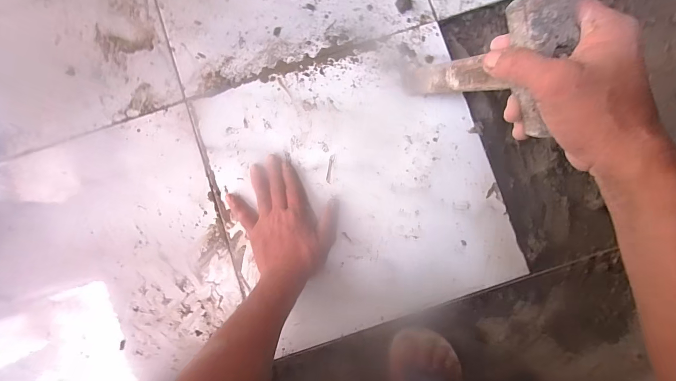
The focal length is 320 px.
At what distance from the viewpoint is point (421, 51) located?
0.49m

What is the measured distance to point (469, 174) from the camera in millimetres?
479

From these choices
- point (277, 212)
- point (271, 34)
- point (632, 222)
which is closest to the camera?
point (632, 222)

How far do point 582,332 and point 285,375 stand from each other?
1.503 feet

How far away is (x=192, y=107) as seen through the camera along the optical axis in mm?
495

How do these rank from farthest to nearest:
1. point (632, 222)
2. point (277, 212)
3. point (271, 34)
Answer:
point (271, 34), point (277, 212), point (632, 222)

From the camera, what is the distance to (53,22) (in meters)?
0.51

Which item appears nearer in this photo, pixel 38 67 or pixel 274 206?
pixel 274 206

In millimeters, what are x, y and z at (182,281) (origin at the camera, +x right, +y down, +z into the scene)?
(-226, 132, 470)

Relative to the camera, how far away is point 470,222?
47.2 centimetres

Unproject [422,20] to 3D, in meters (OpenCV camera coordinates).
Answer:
(0.131, -0.262, 0.500)

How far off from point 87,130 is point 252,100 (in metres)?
0.25

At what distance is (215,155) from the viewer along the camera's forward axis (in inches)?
19.11

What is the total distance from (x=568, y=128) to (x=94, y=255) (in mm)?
596

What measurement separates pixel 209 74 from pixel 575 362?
71.4 centimetres

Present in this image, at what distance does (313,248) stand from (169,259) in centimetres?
21.8

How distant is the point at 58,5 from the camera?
511 millimetres

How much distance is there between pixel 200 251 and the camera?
47.1cm

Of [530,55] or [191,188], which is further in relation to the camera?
[191,188]

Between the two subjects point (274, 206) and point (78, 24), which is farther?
point (78, 24)

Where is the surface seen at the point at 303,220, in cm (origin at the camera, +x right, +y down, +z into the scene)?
(-4.7, 4.1, 44.5)

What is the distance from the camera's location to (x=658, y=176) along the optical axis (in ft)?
0.63

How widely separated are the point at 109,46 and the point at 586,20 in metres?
0.60
